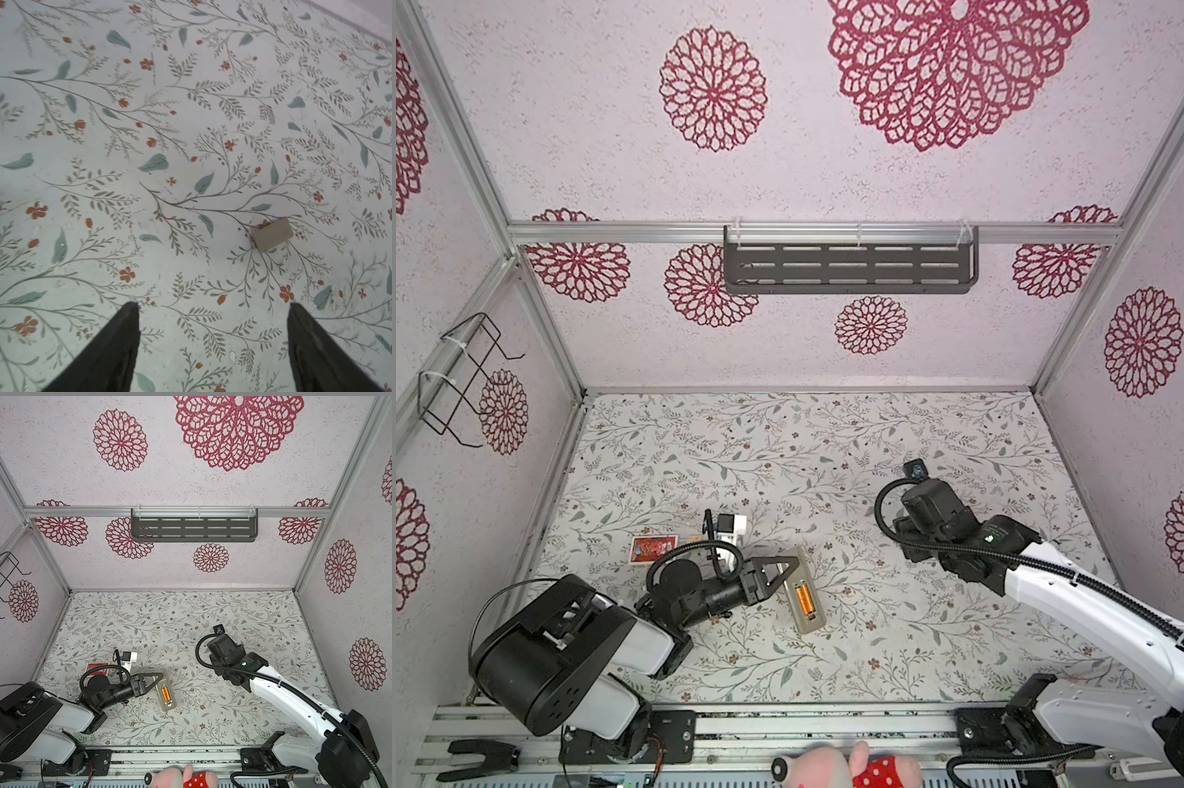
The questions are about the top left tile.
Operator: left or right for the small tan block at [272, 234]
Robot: Right
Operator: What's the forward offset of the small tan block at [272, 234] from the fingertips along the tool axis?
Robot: Approximately 15.1 centimetres
